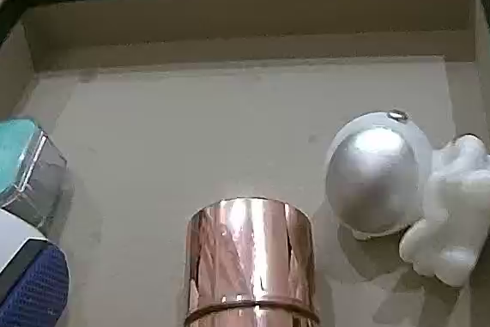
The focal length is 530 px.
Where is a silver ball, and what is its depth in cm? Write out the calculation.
Location: (378, 153)
Opposite edges: (366, 237), (386, 113)
Size in the image = sqrt((386 - 366)^2 + (237 - 113)^2) = 126 px
Physical size ≈ 4.6 cm
Depth = focal length * physical size / size in the image = 530 * 4.6 / 126 = 19.3 cm
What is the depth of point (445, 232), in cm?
16.4
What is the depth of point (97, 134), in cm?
27.4
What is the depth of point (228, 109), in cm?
27.1
